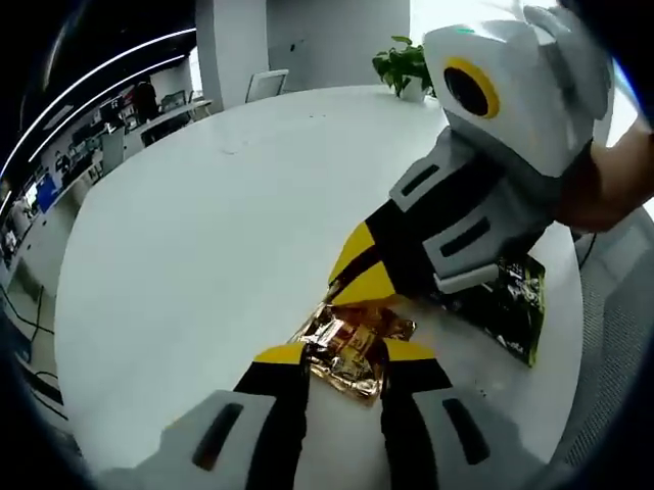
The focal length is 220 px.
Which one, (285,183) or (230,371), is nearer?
(230,371)

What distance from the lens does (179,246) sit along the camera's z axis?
182 mm

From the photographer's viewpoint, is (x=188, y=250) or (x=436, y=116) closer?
(x=188, y=250)

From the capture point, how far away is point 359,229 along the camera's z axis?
0.435 ft

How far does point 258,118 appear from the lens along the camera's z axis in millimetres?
509

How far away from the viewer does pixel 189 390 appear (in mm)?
94

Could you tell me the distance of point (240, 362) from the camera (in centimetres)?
11.3

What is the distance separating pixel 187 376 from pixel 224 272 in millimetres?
91

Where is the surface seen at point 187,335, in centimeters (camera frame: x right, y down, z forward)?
(-10.6, 6.7, 12.2)

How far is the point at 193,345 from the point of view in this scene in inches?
4.62

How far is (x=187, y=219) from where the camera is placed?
0.210 m

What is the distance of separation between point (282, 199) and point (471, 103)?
0.202 meters

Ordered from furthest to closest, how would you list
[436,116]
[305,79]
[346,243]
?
[305,79] → [436,116] → [346,243]

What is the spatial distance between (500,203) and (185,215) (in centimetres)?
29.0

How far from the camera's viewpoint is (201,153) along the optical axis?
0.356 metres

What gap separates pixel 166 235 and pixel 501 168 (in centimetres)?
29.7

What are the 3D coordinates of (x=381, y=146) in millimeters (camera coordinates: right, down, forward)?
(83, -163, 328)
